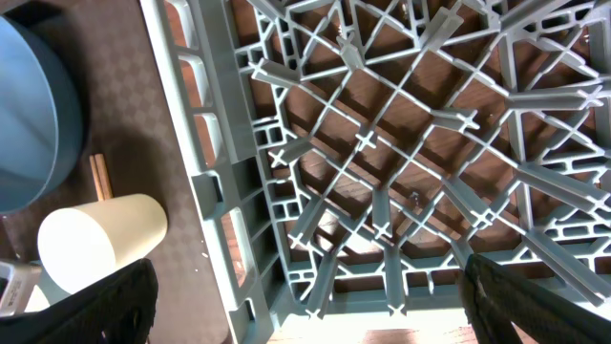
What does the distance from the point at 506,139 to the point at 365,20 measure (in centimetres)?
14.1

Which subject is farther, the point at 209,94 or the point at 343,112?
the point at 343,112

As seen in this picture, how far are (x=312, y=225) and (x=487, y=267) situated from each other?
0.466 feet

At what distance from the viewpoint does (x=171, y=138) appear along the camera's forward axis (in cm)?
30.4

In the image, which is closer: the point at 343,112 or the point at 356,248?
the point at 343,112

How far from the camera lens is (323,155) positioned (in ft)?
0.83

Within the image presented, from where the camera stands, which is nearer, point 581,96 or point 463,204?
point 581,96

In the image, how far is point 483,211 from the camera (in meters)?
0.22

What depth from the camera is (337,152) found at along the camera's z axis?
268 millimetres

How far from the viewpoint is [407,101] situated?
0.25 metres

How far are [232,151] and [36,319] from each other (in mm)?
176

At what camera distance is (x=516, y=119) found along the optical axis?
0.716 feet

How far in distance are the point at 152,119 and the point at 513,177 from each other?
32.5 cm

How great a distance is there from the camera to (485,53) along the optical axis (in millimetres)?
216

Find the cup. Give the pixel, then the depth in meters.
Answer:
[100,238], 0.239 meters

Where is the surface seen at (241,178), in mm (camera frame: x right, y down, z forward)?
(-49, 6, 246)

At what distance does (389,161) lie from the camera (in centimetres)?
26.0

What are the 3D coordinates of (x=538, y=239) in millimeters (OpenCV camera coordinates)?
(173, 50, 225)
